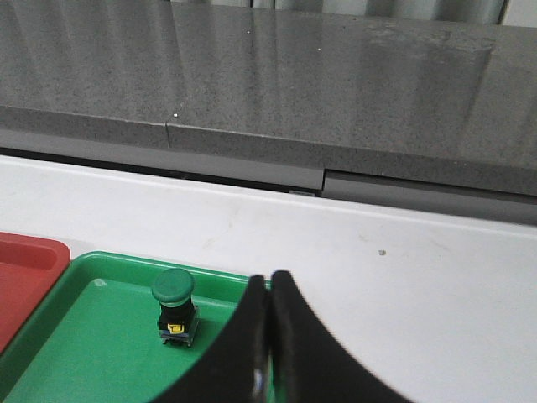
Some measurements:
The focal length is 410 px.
From the lens, the green button is about 375 millimeters away.
The camera is separated from the red tray by 487 millimeters.
Edge to edge, the green button spans 37 millimeters.
